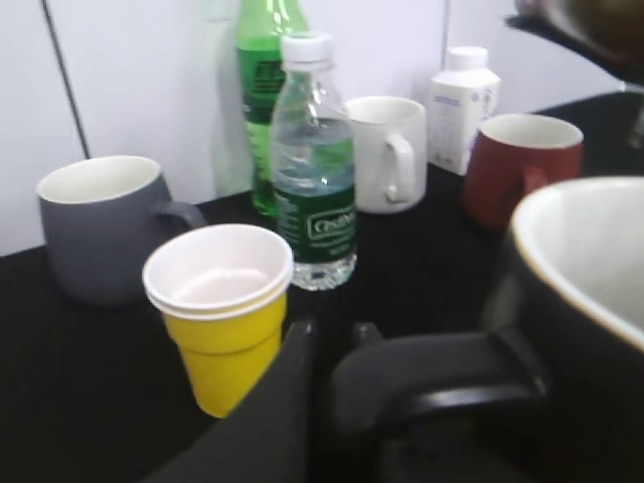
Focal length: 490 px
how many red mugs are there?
just one
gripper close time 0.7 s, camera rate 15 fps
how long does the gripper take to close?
0.7 s
Find the real distance, not the image one, between the green soda bottle seen at (264, 91) and the yellow paper cup seen at (223, 312). A rough figure will do.
about 23 cm
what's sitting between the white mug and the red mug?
a small white bottle
How far from the white mug seen at (388, 151) is the dark red mug seen at (518, 165)? A rough figure will do.
about 10 cm
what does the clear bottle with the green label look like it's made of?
it looks like it's made of clear plastic.
